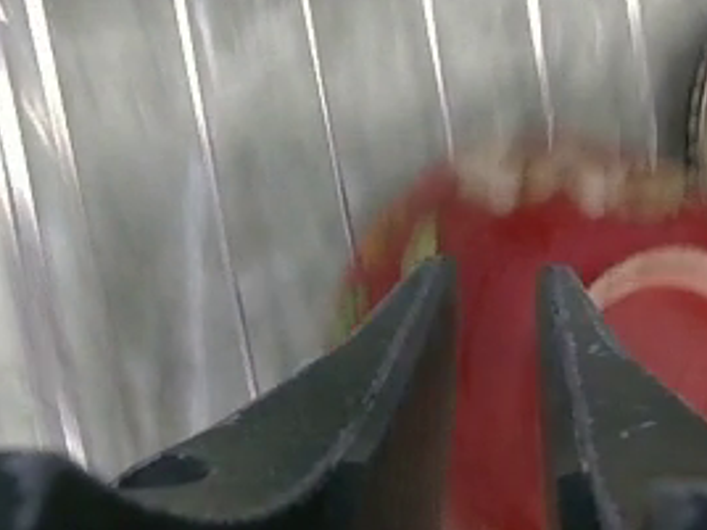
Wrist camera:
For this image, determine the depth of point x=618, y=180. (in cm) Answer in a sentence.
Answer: The estimated depth of point x=618, y=180 from the camera is 22.6 centimeters.
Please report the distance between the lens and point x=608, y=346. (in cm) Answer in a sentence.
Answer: The camera sees point x=608, y=346 at a depth of 10.7 centimeters.
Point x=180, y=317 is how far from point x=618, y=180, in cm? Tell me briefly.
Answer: Straight-line distance, point x=618, y=180 to point x=180, y=317: 11.9 centimeters.
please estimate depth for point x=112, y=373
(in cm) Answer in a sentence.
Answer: From where the picture was taken, point x=112, y=373 is about 27.6 centimeters away.
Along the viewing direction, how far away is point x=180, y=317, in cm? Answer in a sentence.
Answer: Looking through the camera, point x=180, y=317 is about 27.9 centimeters away.
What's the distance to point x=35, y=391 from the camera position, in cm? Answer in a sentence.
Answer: As far as I can tell, point x=35, y=391 is 27.2 centimeters from the camera.
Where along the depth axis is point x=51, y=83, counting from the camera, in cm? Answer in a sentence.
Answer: Seen from the camera, point x=51, y=83 lies at a depth of 26.6 centimeters.
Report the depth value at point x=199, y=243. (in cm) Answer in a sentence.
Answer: The picture puts point x=199, y=243 at a depth of 27.8 centimeters.
